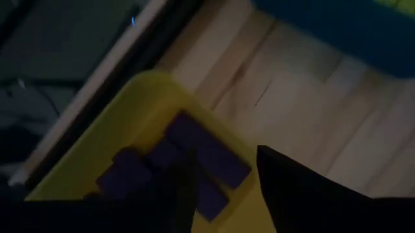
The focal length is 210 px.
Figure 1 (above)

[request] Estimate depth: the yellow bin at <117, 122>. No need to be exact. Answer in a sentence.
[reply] I'd say 171 millimetres.
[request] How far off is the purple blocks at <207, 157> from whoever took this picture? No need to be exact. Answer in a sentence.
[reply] It's about 158 millimetres away.
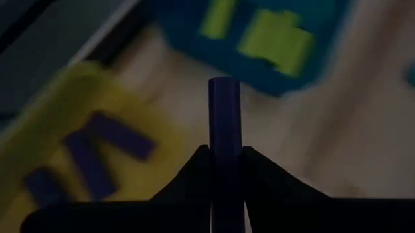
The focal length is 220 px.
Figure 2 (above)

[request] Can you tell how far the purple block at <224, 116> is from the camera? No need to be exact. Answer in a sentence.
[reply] The camera is 91 millimetres from the purple block at <224, 116>.
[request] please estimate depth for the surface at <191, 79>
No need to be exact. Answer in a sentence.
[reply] It's roughly 250 millimetres from the lens.
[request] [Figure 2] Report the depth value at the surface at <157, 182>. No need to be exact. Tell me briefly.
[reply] About 224 millimetres.
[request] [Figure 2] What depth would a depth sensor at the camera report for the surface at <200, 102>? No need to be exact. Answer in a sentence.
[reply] It's 245 millimetres away.
